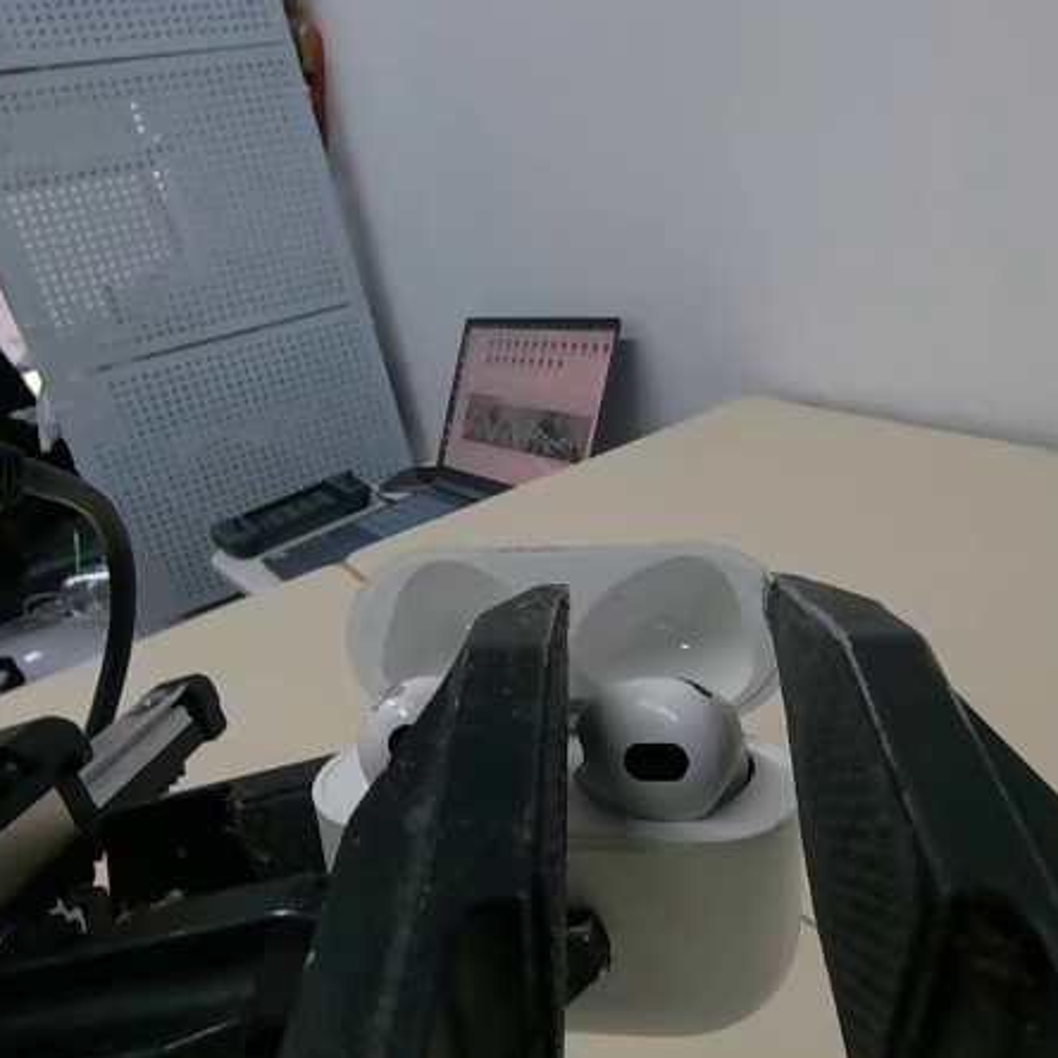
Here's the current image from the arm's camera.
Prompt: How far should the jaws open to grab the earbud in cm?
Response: 1.9

